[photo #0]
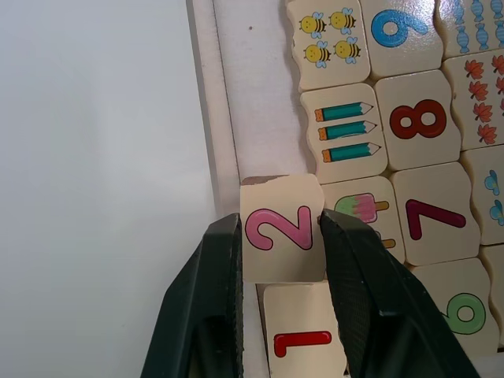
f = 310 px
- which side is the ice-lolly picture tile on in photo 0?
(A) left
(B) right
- B
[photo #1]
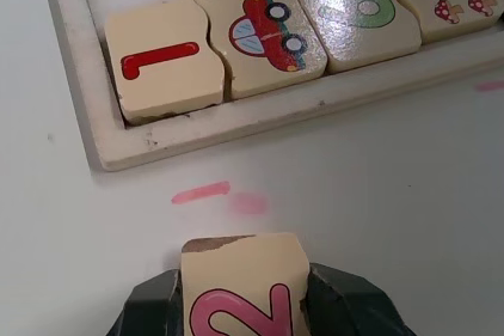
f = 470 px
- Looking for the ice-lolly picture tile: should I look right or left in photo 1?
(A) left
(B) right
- A
